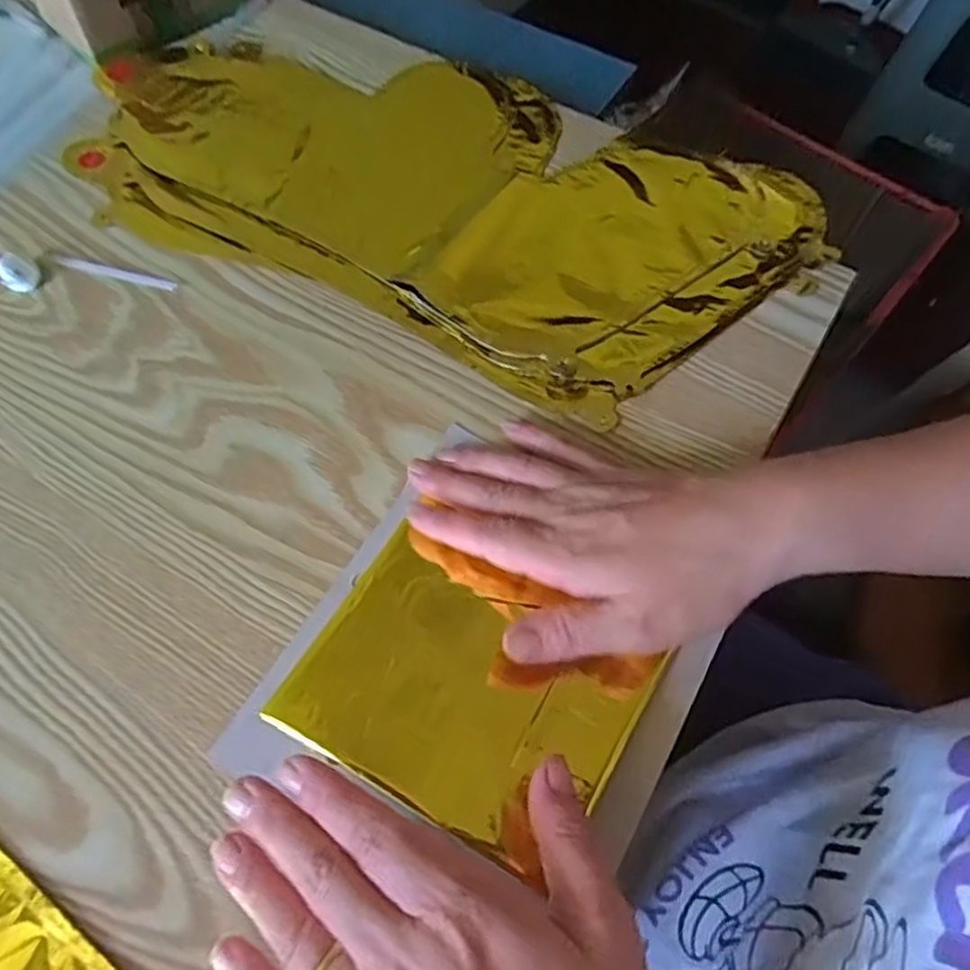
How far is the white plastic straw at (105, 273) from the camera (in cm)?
41.6
